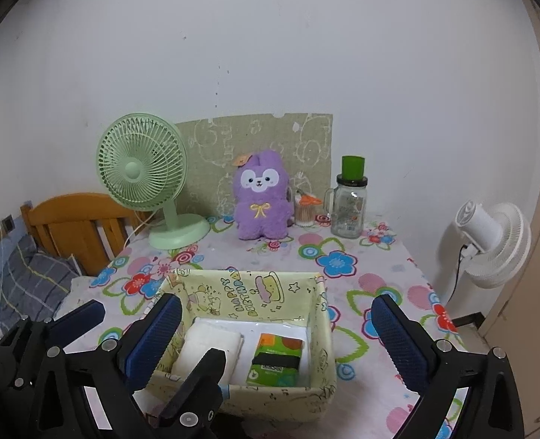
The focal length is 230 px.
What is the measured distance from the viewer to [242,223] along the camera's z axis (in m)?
0.530

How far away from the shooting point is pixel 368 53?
0.449 metres

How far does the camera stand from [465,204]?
19.83 inches

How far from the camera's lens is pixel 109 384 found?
0.145ft

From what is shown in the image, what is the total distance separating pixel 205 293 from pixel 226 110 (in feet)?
1.539

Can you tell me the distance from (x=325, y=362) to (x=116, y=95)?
817 mm

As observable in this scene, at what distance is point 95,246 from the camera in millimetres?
737

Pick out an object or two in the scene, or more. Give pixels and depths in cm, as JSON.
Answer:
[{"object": "floral table", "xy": [382, 270], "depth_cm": 40.4}]

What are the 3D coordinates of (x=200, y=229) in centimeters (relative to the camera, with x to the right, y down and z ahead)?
(-17.9, 2.4, 57.3)

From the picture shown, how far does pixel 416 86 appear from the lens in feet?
1.537

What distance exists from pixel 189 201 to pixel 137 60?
1.594ft

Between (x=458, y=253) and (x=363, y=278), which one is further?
(x=458, y=253)

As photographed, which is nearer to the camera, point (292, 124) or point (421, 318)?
point (421, 318)

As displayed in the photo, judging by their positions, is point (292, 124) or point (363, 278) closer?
point (363, 278)

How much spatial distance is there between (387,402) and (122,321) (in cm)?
41.6

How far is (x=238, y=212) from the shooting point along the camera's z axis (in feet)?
1.764

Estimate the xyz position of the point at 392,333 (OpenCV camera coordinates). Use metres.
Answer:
(0.053, 0.049, 0.081)

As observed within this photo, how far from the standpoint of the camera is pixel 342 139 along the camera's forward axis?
22.22 inches
